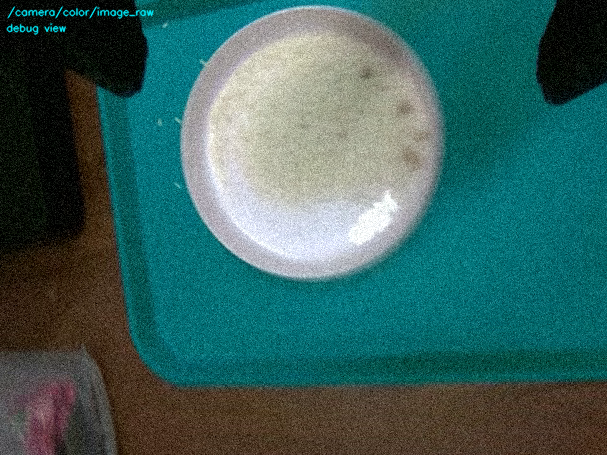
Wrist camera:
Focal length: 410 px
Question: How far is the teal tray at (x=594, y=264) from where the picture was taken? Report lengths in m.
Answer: 0.256

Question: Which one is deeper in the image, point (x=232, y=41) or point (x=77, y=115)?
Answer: point (x=77, y=115)

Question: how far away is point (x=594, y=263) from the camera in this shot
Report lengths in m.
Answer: 0.256

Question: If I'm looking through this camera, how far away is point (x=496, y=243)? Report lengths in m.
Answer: 0.274

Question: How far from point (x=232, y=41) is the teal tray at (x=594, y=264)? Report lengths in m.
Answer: 0.296

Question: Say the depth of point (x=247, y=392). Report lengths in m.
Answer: 0.341

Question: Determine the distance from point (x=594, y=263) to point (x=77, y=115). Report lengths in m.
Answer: 0.418

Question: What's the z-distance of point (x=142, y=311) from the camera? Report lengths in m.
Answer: 0.352

